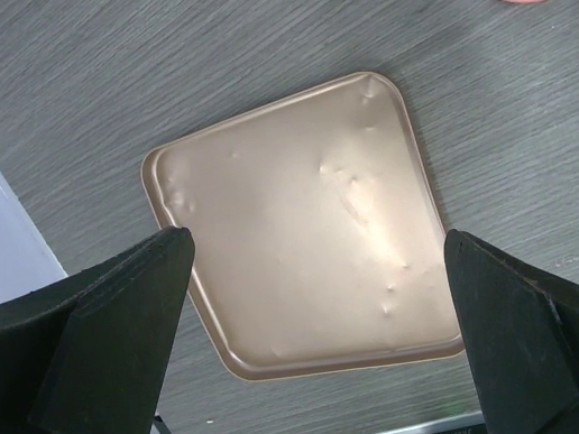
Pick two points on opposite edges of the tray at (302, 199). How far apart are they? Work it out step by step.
Actual span ≈ 18.9 cm
Opposite edges: (261, 107), (345, 368)
Span in pixels = √((345 - 261)² + (368 - 107)²) = 274 px
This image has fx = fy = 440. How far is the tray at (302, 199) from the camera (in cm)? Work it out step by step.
Distance = focal length · actual span / span in pixels = 440 · 18.9 / 274 = 30.4 cm
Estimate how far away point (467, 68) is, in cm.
23.6
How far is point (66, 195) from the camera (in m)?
0.34
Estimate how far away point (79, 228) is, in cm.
34.5
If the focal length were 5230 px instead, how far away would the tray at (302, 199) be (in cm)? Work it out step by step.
Distance = focal length · actual span / span in pixels = 5230 · 18.9 / 274 = 360.8 cm
